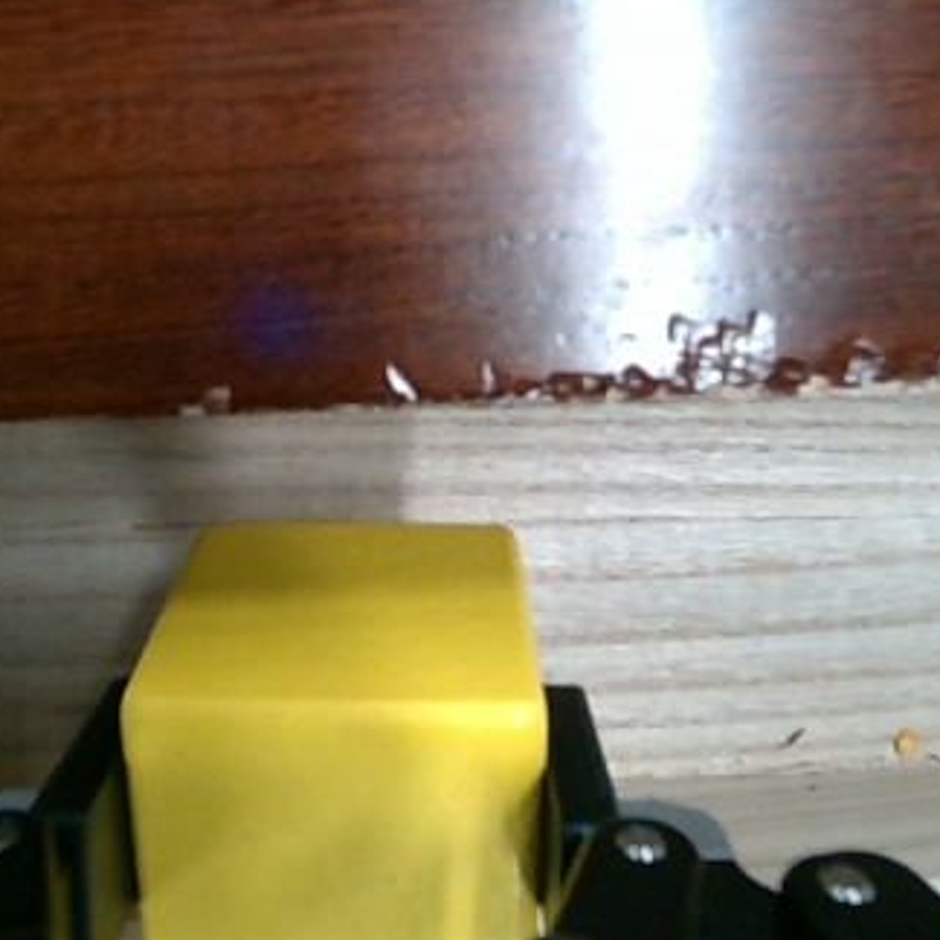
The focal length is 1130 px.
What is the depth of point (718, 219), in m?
0.134
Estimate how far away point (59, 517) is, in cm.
21.6
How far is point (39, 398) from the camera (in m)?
0.128
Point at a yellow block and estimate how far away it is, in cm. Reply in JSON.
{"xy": [335, 703], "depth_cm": 13.5}
